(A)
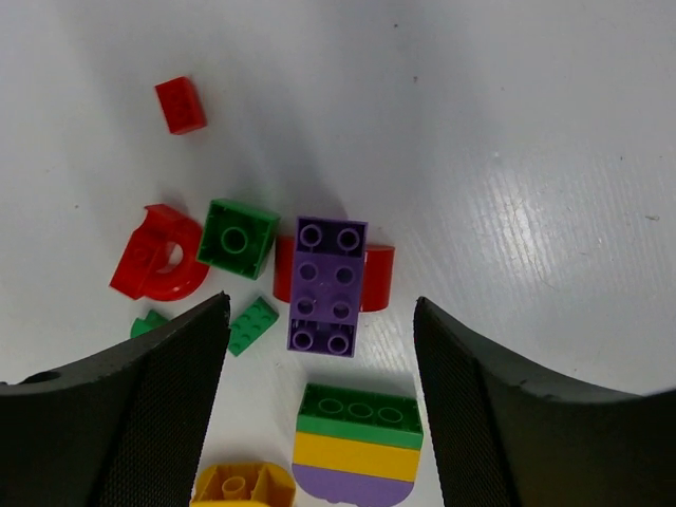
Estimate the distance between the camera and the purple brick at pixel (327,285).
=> Approx. 18.3cm
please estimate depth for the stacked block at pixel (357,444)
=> Approx. 20.7cm
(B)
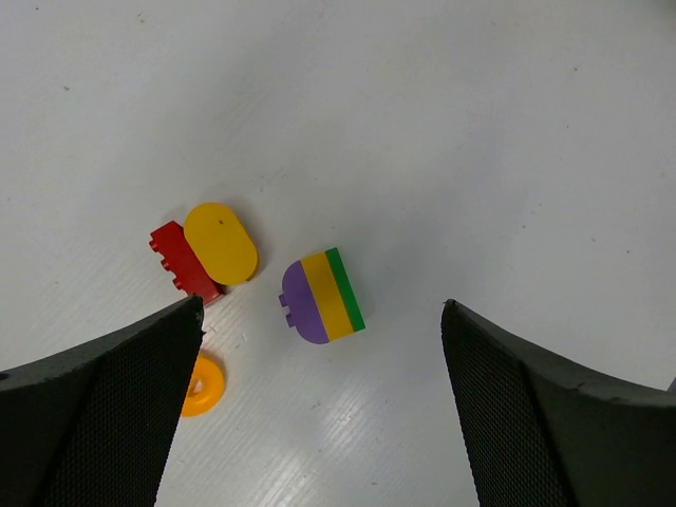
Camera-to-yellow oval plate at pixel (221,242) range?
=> Approx. 29.6cm
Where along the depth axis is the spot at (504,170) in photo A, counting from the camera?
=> Approx. 20.6cm
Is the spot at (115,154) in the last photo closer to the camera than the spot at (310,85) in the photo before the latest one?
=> No
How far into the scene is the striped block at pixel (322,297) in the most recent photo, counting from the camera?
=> Approx. 30.2cm
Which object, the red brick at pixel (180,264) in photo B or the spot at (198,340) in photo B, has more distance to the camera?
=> The red brick at pixel (180,264) in photo B
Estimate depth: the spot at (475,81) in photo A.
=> Approx. 19.9cm
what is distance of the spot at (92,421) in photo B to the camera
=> Approx. 8.4cm
